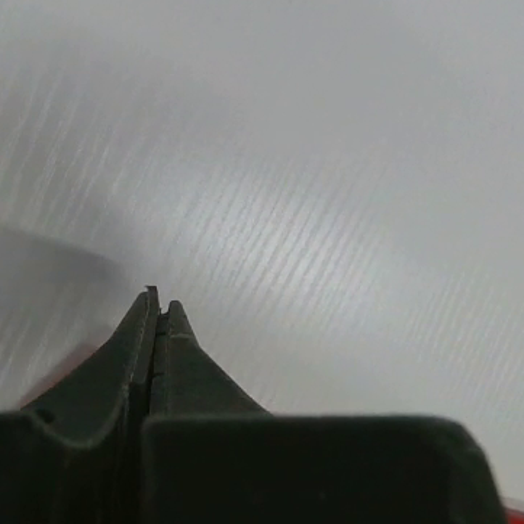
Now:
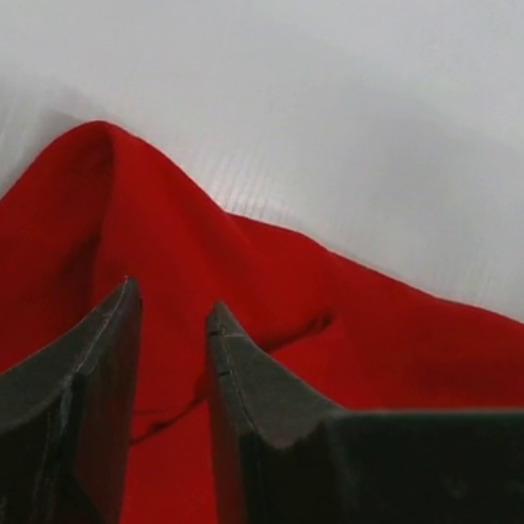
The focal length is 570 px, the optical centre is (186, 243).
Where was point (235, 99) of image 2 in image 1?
[360, 136]
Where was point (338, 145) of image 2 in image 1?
[464, 197]
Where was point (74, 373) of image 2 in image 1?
on the gripper
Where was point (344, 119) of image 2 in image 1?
[474, 168]
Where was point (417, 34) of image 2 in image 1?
out of view
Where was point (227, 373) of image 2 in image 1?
on the gripper
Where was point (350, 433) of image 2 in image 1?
on the gripper
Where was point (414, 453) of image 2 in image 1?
on the gripper
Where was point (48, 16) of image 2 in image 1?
[171, 28]
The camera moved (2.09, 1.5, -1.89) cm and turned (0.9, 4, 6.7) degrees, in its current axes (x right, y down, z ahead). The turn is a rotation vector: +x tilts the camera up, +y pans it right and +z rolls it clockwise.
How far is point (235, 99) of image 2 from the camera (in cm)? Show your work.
Match in image 1: (360, 136)
Lens distortion: small
Without the rotation = (360, 136) rotated by (-0.9, -4, -6.7) degrees = (304, 130)
Parallax in x = 304 - 235 = 69 px
Pixels from centre = 304 - 186 = 118 px
Depth = (focal length * move right - pixels from centre * move ahead) / parallax = (570 * 2.09 - 118 * (-1.89)) / 69 = (1191.3 - (-223.02)) / 69 = 1414.32 / 69 = 20.5 cm
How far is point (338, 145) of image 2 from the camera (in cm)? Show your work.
Match in image 1: (464, 197)
Lens distortion: small
Without the rotation = (464, 197) rotated by (-0.9, -4, -6.7) degrees = (410, 178)
Parallax in x = 410 - 338 = 72 px
Pixels from centre = 410 - 186 = 224 px
Depth = (focal length * move right - pixels from centre * move ahead) / parallax = (570 * 2.09 - 224 * (-1.89)) / 72 = (1191.3 - (-423.36)) / 72 = 1614.66 / 72 = 22.4 cm
